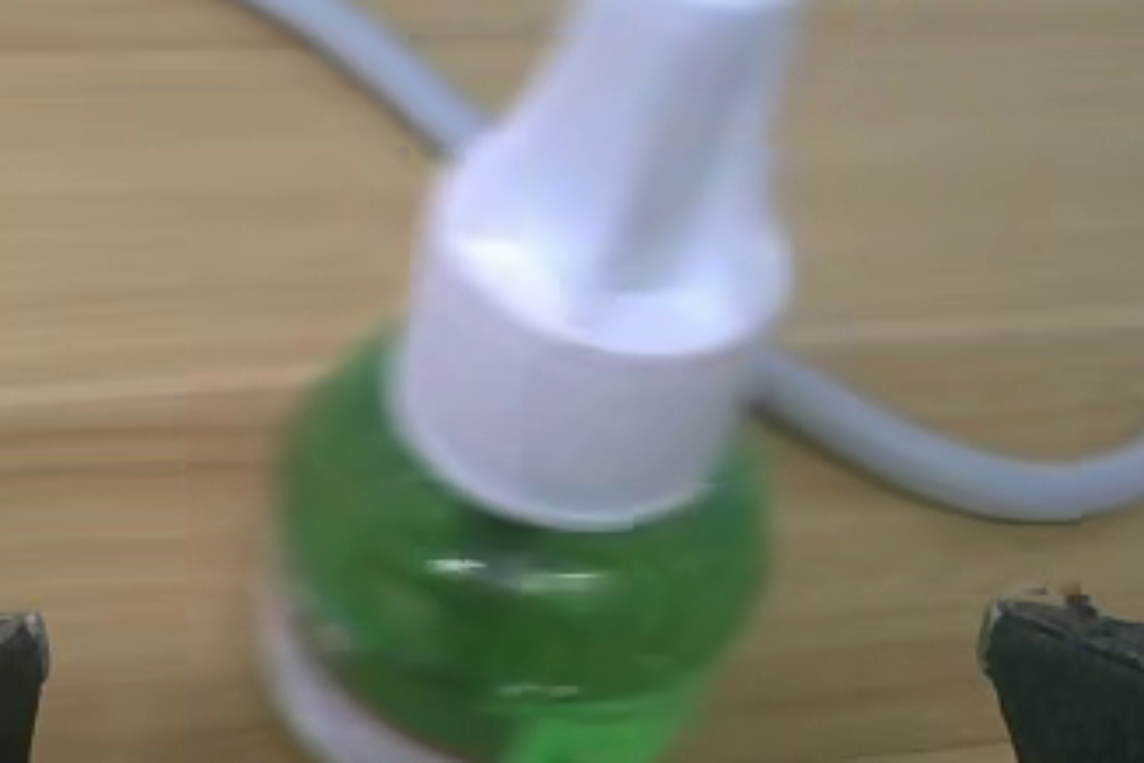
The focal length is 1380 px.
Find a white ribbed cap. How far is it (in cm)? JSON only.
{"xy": [599, 295], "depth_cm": 9.1}
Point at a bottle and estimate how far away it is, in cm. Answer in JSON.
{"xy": [523, 488], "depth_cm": 10.3}
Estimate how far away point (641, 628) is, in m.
0.11
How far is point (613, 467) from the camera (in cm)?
10.1
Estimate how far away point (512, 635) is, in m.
0.11
